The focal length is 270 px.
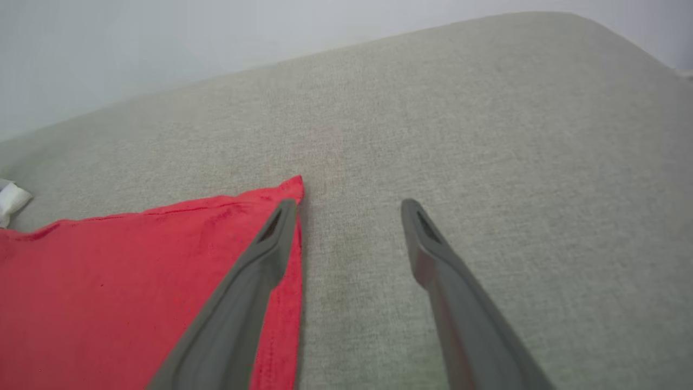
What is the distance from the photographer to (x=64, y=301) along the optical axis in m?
0.161

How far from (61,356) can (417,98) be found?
0.294 metres

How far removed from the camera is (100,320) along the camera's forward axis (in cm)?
14.8

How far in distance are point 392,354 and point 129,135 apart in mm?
331

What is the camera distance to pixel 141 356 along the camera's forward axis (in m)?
0.133

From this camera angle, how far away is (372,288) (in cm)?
13.5

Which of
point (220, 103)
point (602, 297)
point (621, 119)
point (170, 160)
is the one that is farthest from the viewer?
point (220, 103)

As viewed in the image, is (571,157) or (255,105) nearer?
(571,157)

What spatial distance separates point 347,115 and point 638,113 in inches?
8.38

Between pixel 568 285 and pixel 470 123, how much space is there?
12.0cm

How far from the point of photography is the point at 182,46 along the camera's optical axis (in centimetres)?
46.5

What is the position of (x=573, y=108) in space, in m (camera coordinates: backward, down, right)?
(-0.188, -0.061, 0.168)

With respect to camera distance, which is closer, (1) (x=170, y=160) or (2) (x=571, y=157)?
(2) (x=571, y=157)

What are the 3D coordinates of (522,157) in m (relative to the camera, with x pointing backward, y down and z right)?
(-0.168, -0.021, 0.114)

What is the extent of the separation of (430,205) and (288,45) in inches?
17.59

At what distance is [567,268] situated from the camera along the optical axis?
126 mm

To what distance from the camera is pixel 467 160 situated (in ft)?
0.568

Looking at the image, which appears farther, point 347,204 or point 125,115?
point 125,115

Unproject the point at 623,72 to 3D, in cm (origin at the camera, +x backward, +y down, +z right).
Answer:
(-21.0, -9.9, 23.5)

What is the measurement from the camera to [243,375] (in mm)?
59

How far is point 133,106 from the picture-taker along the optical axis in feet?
1.107

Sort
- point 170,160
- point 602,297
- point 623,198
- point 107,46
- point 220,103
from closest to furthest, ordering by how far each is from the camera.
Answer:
point 602,297 → point 623,198 → point 170,160 → point 220,103 → point 107,46

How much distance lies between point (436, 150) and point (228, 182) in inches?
6.06
